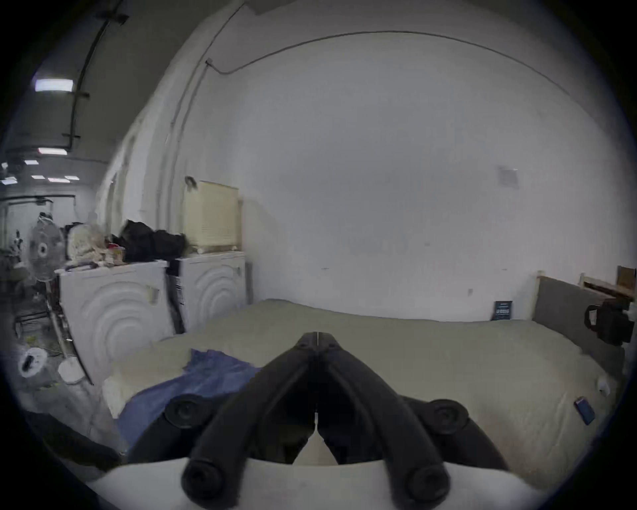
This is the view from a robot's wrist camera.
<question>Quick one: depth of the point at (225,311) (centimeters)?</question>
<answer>113.0 cm or so.</answer>
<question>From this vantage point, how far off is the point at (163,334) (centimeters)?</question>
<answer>Somewhere near 66.3 cm.</answer>
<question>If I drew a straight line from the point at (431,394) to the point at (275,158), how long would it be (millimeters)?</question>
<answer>Roughly 1667 mm.</answer>
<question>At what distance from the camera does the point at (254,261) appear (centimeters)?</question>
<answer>Approximately 147.4 cm.</answer>
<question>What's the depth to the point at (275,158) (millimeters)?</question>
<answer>1337 mm, roughly.</answer>
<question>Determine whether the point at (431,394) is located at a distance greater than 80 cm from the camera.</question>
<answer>No.</answer>
